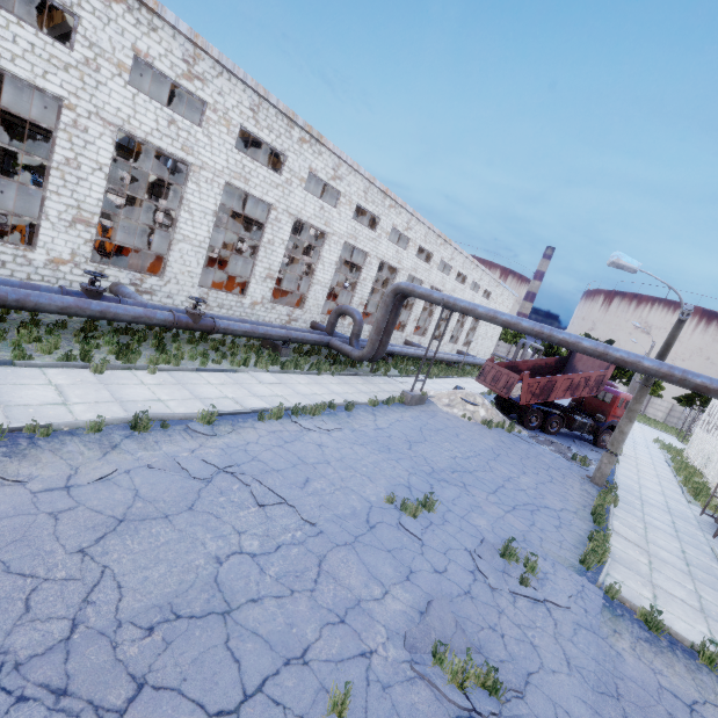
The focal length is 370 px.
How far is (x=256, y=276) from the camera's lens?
20506 millimetres

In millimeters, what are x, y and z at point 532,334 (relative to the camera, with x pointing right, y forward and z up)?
(6764, 14371, 959)

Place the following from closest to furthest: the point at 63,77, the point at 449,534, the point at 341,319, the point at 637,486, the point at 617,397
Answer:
1. the point at 449,534
2. the point at 63,77
3. the point at 637,486
4. the point at 617,397
5. the point at 341,319

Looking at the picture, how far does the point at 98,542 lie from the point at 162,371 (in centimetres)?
709

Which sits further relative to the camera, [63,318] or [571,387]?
[571,387]

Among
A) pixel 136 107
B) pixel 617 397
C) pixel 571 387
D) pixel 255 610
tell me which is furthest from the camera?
pixel 617 397

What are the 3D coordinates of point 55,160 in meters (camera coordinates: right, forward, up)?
(-10.39, 12.70, 6.80)

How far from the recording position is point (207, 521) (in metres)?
6.09

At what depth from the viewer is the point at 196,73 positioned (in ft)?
48.6

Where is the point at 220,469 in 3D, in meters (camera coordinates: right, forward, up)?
(-2.79, 7.55, -2.23)

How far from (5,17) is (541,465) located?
76.5 ft

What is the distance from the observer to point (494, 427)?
18.7 metres

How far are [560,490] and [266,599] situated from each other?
470 inches

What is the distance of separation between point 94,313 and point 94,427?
571cm

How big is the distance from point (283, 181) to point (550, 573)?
781 inches

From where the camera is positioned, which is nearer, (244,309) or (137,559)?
(137,559)

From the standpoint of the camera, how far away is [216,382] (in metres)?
12.0

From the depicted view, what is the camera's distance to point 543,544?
359 inches

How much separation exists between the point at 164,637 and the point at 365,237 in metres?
24.9

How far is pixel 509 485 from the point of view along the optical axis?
1208 centimetres

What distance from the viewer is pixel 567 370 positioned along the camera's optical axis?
939 inches

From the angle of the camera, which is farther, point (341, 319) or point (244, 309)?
point (341, 319)

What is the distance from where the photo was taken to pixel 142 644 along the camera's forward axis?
4051 millimetres
